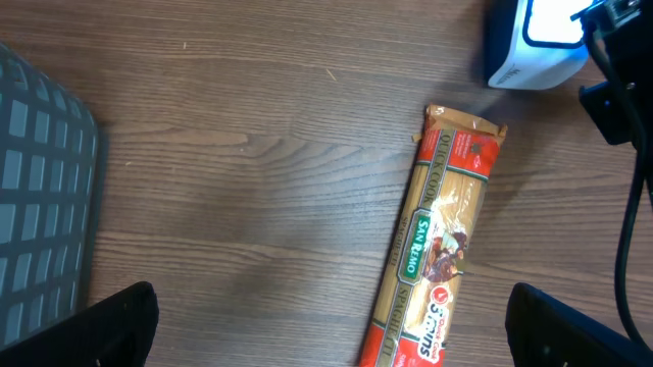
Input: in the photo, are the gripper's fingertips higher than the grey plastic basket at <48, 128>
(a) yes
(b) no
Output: b
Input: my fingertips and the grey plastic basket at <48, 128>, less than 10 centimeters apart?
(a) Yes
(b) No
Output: b
